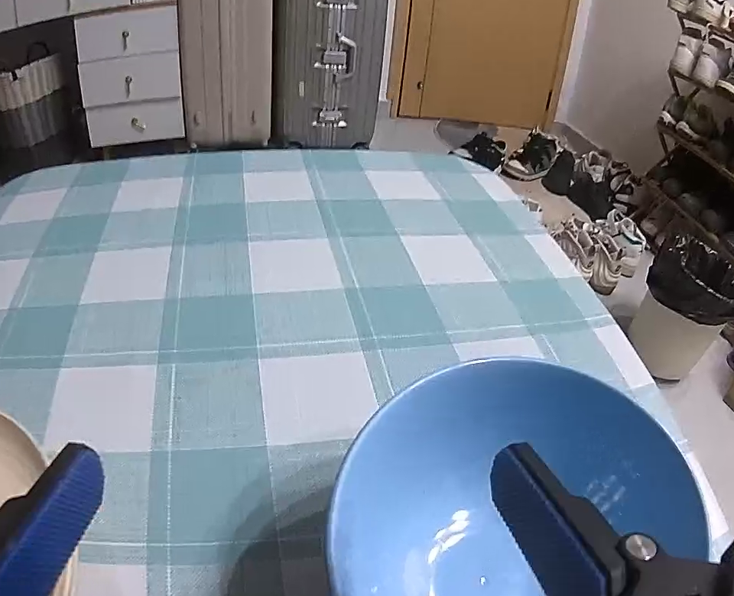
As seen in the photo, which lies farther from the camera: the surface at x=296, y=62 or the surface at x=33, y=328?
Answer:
The surface at x=296, y=62
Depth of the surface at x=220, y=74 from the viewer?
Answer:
Roughly 1309 mm
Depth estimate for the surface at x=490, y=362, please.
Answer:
Roughly 209 mm
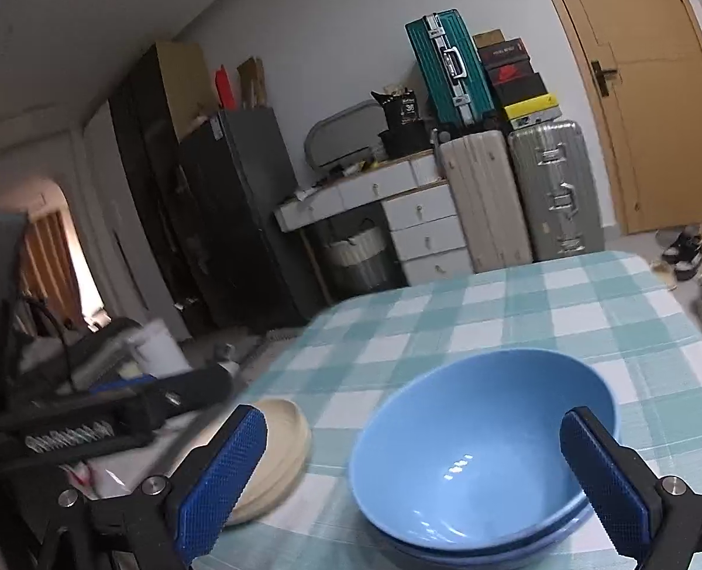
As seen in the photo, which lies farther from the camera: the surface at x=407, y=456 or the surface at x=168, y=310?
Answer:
The surface at x=168, y=310
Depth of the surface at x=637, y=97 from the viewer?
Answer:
Roughly 1304 mm
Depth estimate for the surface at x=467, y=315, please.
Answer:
Roughly 556 mm
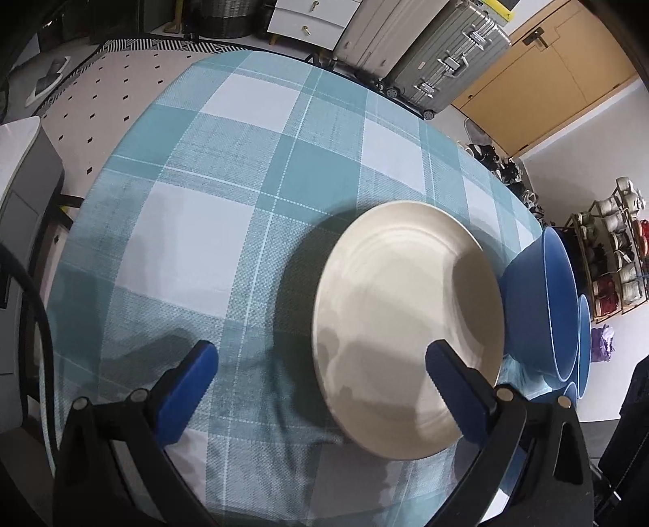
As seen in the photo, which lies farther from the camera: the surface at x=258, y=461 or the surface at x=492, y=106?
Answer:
The surface at x=492, y=106
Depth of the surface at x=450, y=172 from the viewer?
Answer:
Roughly 258 mm
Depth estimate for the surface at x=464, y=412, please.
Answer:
Roughly 70 mm
